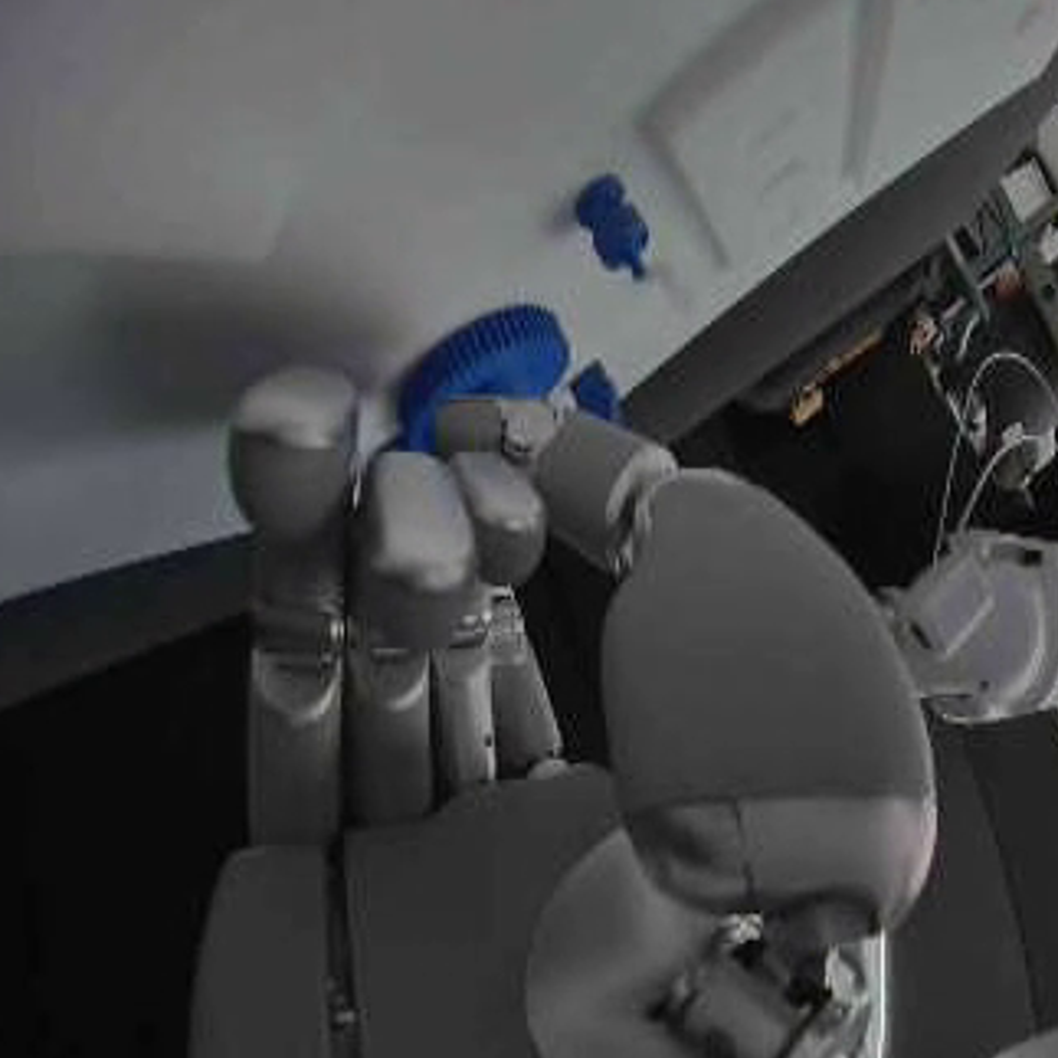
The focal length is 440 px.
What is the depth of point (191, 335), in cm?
6.4
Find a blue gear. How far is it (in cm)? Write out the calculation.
Position in the image: (522, 352)
Edges: (402, 407), (563, 333)
Apparent span = √((563 - 402)² + (407 - 333)²) = 177 px
Real span ≈ 5.3 cm
Distance = focal length · real span / apparent span = 440 · 5.3 / 177 = 13.2 cm
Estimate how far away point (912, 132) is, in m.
0.132
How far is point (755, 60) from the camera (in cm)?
7.2
